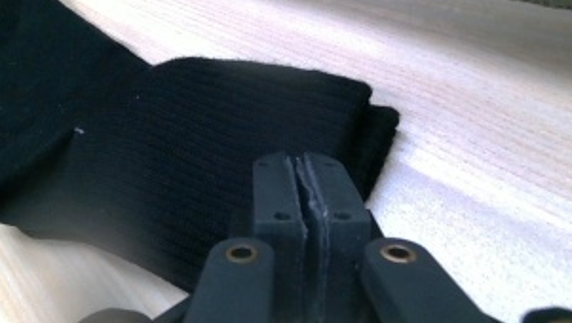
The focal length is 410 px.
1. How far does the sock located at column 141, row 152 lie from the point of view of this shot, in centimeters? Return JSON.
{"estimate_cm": 13.5}
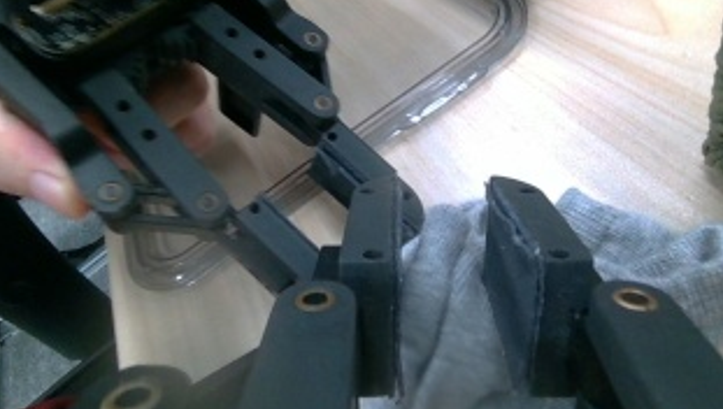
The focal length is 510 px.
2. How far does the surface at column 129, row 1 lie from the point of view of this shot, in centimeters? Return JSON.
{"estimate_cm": 13.6}
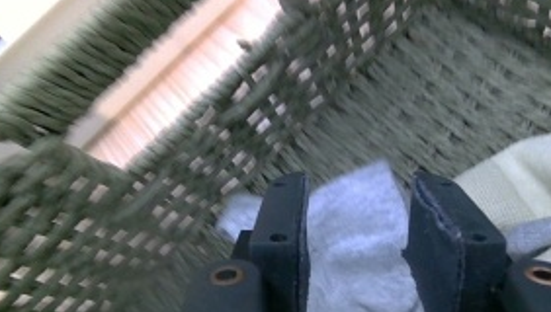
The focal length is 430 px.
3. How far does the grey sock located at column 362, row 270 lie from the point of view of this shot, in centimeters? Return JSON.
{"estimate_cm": 15.6}
